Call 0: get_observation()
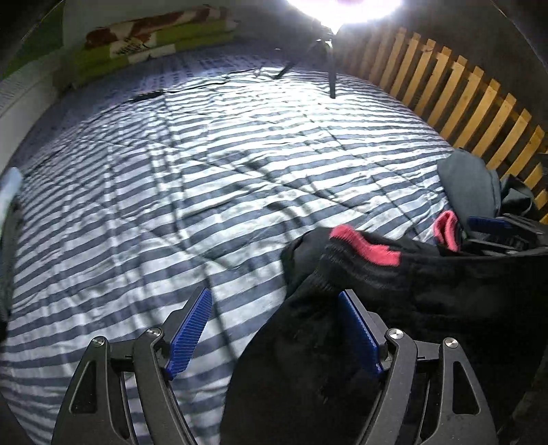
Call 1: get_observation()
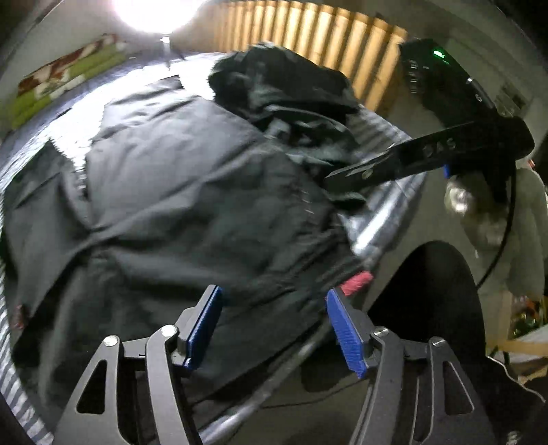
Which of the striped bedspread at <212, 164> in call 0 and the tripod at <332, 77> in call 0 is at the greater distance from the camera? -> the tripod
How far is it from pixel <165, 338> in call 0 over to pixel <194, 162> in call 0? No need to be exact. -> 21 cm
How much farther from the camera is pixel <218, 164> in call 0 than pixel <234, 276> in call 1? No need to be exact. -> 4 cm
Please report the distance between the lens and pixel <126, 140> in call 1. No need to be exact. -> 27 cm
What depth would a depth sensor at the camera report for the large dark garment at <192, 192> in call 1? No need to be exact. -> 23 cm
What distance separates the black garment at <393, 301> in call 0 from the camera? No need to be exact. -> 13 cm
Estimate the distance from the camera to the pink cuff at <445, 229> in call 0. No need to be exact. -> 21 cm
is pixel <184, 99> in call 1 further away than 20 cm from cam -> yes
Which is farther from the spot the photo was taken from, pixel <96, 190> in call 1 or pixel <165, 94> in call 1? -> pixel <165, 94> in call 1
